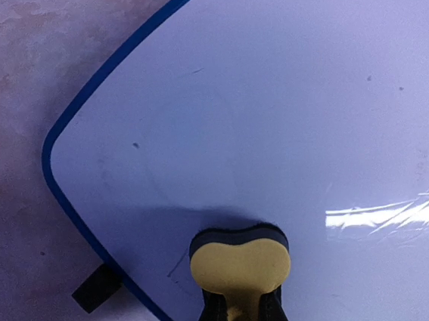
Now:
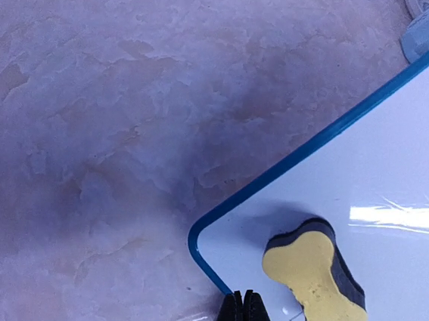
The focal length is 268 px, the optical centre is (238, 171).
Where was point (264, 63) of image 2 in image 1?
[149, 10]
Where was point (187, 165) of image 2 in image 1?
[48, 109]
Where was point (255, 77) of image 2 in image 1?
[136, 22]
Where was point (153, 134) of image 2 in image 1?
[22, 80]
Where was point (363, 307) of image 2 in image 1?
moved
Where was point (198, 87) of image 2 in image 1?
[73, 34]
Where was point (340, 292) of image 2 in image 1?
moved
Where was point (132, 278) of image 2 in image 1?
out of view
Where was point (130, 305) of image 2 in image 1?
out of view
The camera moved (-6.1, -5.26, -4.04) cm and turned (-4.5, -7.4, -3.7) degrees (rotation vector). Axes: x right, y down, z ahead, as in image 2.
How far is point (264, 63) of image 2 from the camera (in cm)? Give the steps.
Same point in image 1: (149, 10)
Lens distortion: too large to triangulate
Depth by eye ≈ 21.3 cm
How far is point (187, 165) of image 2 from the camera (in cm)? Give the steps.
Same point in image 1: (48, 109)
Lens distortion: too large to triangulate
Depth by eye ≈ 18.5 cm
